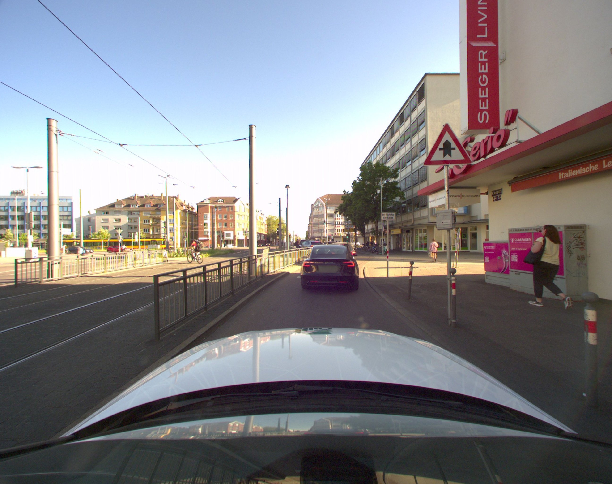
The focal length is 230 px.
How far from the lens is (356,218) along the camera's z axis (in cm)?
2904

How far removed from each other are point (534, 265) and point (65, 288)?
13.3m

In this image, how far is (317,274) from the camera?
6.69 meters

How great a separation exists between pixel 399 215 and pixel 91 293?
110 feet

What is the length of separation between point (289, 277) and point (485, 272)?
278 inches

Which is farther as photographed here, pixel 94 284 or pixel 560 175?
pixel 94 284

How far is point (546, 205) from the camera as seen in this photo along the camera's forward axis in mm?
6067

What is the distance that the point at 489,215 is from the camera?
7.87m

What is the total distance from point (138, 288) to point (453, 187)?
11273 millimetres

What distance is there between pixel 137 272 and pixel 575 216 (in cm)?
1680

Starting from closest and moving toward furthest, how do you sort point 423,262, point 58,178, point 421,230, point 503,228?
point 503,228 → point 58,178 → point 423,262 → point 421,230

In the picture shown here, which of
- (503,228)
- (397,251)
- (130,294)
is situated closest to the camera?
(130,294)

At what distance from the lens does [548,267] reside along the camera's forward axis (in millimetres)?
4767

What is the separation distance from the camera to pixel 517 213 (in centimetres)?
685

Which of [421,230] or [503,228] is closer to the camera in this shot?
[503,228]

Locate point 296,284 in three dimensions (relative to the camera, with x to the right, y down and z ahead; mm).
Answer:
(-486, 1542, 8227)

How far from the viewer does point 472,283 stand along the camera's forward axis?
757cm

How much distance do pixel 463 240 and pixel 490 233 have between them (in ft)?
72.2

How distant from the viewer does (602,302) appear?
4.92 metres

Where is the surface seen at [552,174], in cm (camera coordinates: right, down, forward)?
(585, -158, 553)

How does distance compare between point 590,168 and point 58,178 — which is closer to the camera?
point 590,168

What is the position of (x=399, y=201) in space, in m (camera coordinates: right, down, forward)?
(13.00, -5.63, 33.38)

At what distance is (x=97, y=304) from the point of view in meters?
5.50
